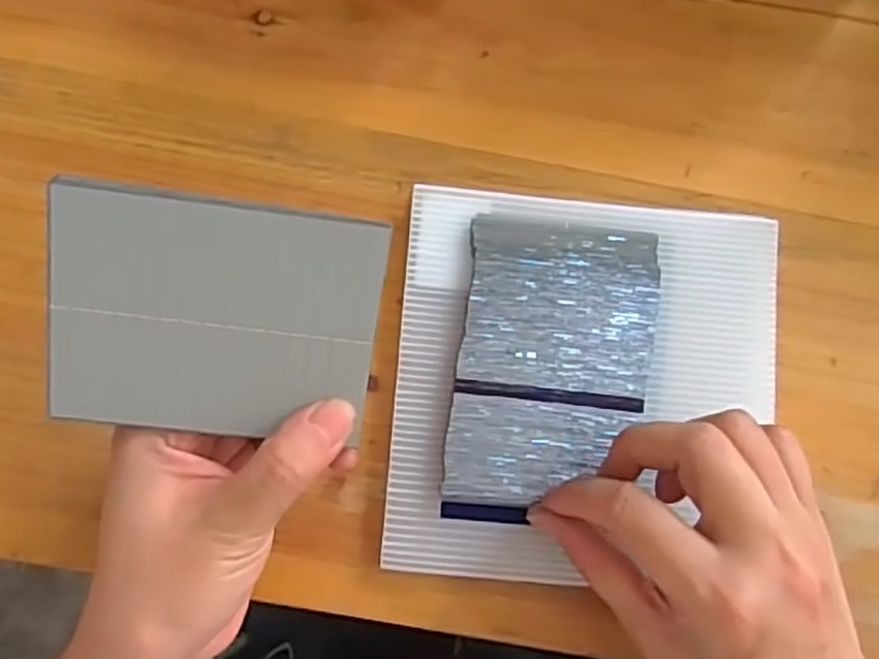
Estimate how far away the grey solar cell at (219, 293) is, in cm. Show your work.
Endpoints: (47, 308), (380, 308)
Physical span ≈ 10.6 cm
Span in pixels = 380 - 47 = 333 px
Focal length ≈ 790 px
Distance from the camera = focal length * physical span / span in pixels = 790 * 10.6 / 333 = 25.1 cm
